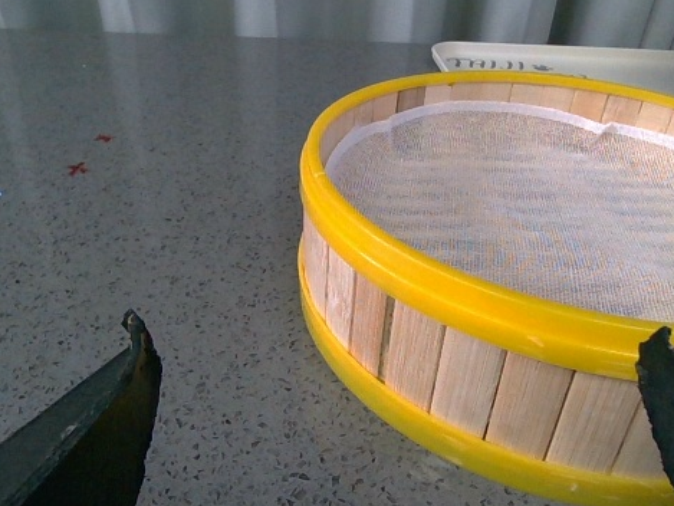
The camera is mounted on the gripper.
The estimated depth of the spot at pixel (174, 245) from the camera is 0.285 m.
The spot at pixel (59, 74) sits 0.508 m from the camera.
For the spot at pixel (538, 351) versus the spot at pixel (286, 453), the deeper object is the spot at pixel (286, 453).
